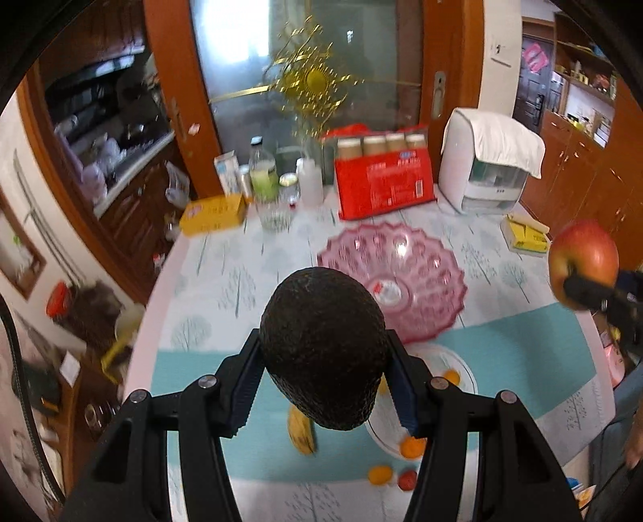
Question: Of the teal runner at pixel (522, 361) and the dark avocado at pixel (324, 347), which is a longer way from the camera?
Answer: the teal runner

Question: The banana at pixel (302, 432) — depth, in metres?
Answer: 0.298 metres

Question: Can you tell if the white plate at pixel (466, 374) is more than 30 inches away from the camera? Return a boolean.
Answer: false

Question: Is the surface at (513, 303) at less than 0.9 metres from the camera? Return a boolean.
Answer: true

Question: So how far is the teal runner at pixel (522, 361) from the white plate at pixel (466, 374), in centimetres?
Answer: 14.2 centimetres

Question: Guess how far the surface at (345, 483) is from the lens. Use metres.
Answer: 0.261 metres

